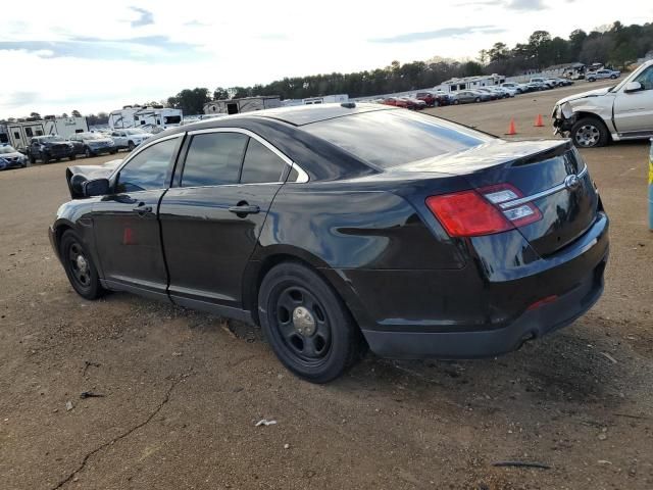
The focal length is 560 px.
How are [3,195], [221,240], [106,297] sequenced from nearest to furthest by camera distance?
1. [221,240]
2. [106,297]
3. [3,195]

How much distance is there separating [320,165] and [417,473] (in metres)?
1.74

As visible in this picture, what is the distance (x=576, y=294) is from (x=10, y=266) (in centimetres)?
697

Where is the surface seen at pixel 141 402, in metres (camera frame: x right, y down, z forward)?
(-1.16, 0.99, 3.53)

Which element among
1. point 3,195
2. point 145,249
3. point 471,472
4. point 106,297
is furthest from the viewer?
point 3,195

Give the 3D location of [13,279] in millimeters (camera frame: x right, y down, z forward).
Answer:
(-3724, 407, 6715)

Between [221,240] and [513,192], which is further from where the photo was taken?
[221,240]

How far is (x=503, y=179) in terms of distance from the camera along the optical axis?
111 inches

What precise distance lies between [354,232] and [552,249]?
3.34 ft

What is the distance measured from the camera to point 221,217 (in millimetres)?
3691

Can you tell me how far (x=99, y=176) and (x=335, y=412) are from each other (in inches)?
208

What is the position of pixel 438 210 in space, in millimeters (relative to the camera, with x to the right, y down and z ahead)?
(544, -166, 2744)

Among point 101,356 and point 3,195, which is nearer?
point 101,356

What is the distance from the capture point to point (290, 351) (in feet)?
11.8

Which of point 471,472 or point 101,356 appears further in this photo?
point 101,356

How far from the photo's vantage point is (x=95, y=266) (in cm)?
517

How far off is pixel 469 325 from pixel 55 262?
618 cm

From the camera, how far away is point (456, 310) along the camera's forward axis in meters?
2.79

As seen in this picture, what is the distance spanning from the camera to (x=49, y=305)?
5574 millimetres

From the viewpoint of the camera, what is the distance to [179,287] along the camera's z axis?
4.21m

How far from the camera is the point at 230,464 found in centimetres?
283

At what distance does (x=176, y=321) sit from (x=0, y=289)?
2859 millimetres

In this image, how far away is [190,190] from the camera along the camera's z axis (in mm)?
4020
